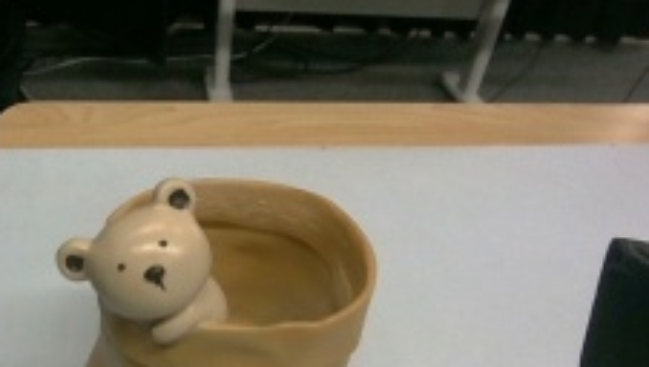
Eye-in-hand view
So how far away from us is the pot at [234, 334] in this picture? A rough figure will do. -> 0.15 m
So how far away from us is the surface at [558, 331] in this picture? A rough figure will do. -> 0.29 m
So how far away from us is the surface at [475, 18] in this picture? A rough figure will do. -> 1.89 m
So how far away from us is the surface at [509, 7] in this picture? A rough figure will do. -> 2.43 m
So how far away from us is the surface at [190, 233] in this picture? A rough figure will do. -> 0.14 m
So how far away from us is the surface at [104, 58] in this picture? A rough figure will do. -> 1.90 m
